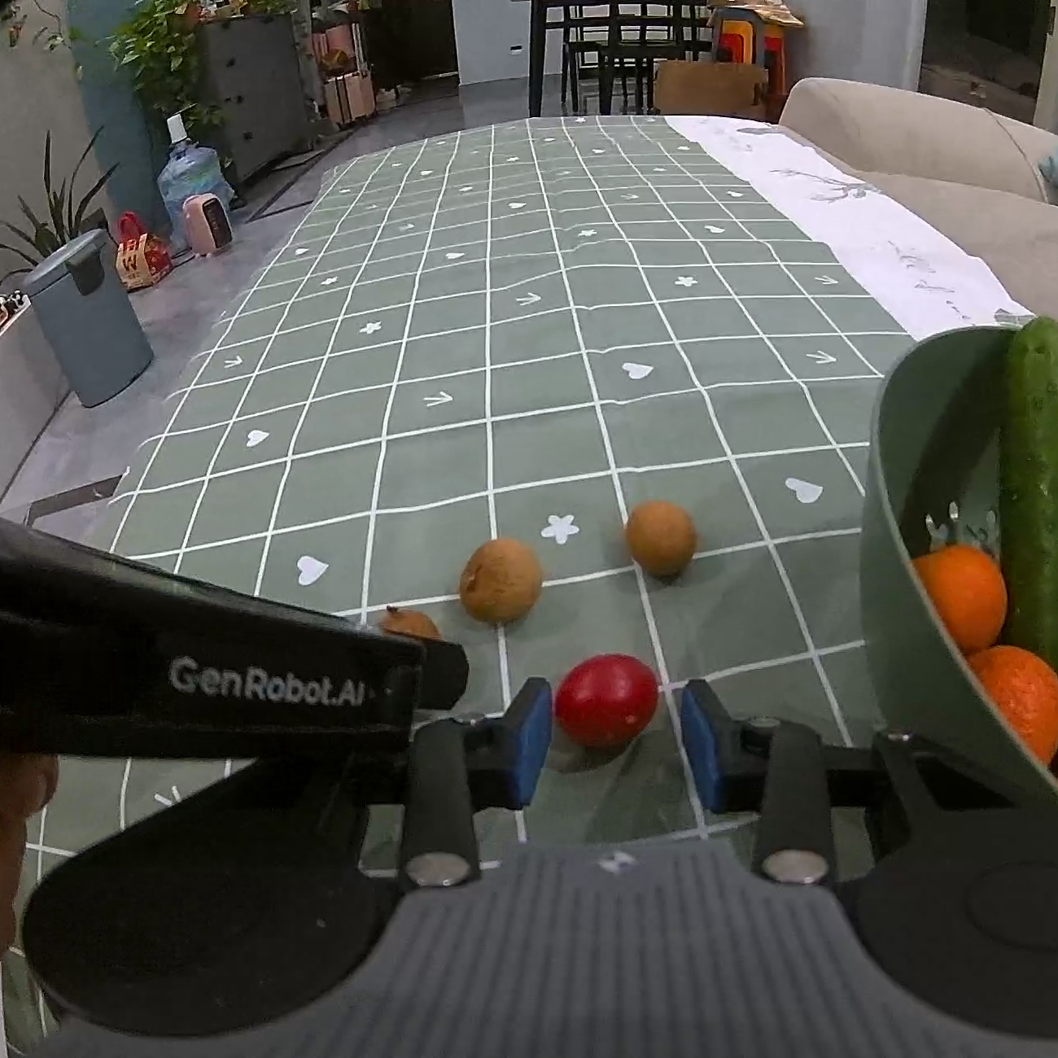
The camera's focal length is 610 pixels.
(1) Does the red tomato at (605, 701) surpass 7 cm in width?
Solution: no
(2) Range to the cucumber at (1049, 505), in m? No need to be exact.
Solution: 0.15 m
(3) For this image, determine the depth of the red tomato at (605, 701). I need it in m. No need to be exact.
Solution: 0.16 m
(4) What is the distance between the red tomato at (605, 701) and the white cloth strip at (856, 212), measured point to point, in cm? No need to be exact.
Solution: 51 cm
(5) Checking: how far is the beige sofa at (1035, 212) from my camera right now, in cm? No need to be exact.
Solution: 53 cm
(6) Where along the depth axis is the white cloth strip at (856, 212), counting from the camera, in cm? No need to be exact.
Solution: 47 cm
